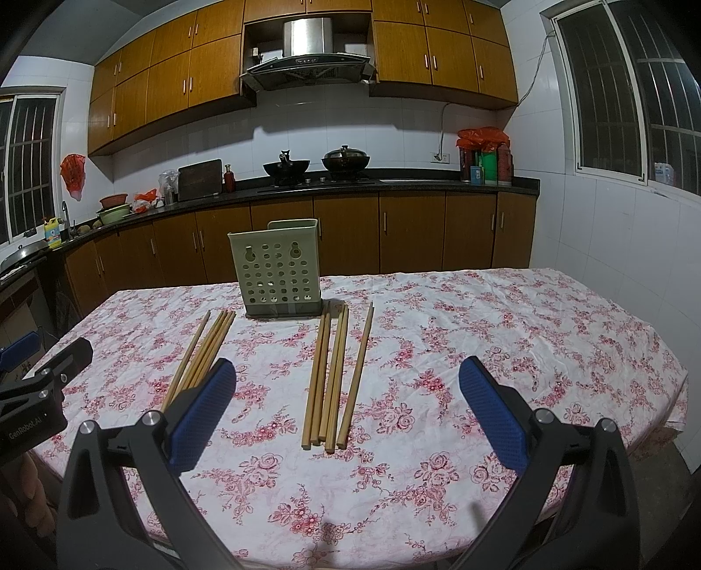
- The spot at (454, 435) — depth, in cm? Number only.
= 20.8
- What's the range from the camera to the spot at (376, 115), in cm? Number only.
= 177.0
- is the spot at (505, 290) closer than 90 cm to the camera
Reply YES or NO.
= YES
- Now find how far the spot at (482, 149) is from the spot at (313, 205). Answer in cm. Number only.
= 137.2
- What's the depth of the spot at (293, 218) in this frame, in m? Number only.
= 1.506
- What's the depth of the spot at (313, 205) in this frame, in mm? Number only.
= 1486
